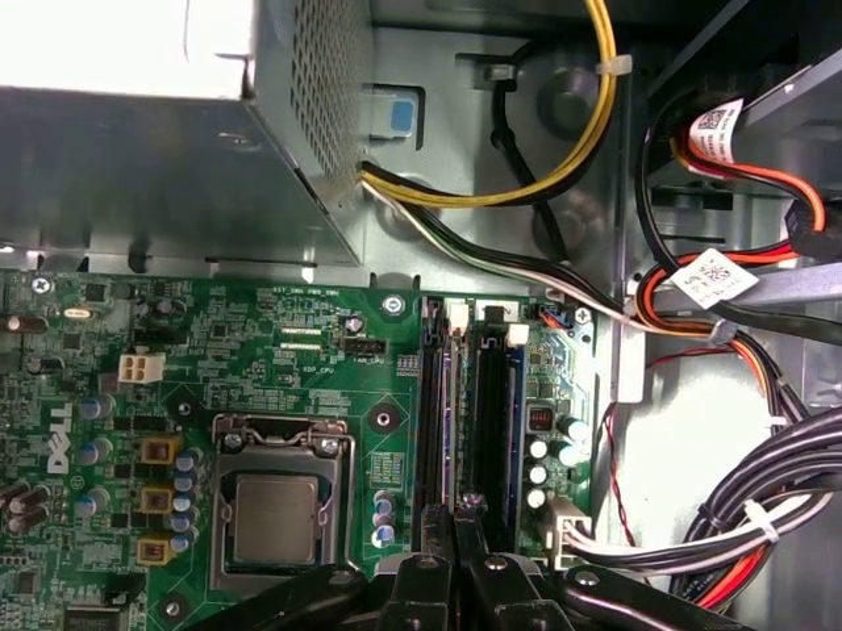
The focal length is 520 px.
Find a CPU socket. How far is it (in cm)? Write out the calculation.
Location: (284, 467)
Opposite edges: (213, 504), (351, 506)
Apparent size = sqrt((351 - 213)^2 + (506 - 504)^2) = 138 px
Real size ≈ 5.1 cm
Depth = focal length * real size / apparent size = 520 * 5.1 / 138 = 19.2 cm
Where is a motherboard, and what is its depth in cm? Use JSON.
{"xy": [215, 439], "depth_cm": 19.4}
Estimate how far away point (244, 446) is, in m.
0.193
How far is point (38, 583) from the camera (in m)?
0.193
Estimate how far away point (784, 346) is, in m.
0.170
